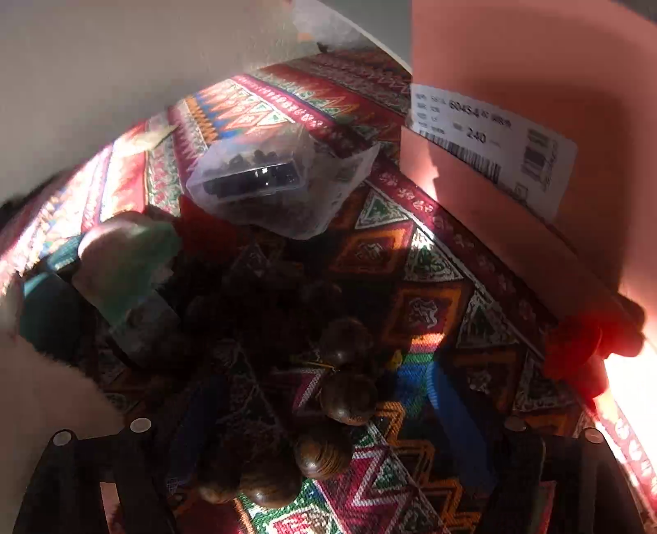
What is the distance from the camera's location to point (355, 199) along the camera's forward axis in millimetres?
171

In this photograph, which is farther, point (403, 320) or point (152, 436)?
point (403, 320)

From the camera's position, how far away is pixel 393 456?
3.68 inches

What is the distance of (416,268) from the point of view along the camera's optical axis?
0.455 ft

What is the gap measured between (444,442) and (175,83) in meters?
0.638

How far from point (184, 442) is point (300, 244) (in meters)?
0.116

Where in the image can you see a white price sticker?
(492, 136)

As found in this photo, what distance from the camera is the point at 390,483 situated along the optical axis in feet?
0.285

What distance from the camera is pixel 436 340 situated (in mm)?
117

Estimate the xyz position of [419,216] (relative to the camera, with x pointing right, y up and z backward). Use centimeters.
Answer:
(5.6, 3.7, -15.7)

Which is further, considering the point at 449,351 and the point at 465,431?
the point at 449,351

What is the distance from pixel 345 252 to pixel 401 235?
3.3 centimetres

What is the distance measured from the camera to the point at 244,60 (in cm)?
43.2

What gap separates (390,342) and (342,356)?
27 millimetres

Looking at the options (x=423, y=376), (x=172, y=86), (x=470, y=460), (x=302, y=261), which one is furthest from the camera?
(x=172, y=86)

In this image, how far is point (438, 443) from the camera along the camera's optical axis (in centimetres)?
9.3

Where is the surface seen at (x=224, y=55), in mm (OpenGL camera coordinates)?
(-197, 441, -405)

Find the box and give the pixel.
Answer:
[534,61]

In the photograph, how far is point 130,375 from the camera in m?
0.123

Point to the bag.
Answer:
[283,180]
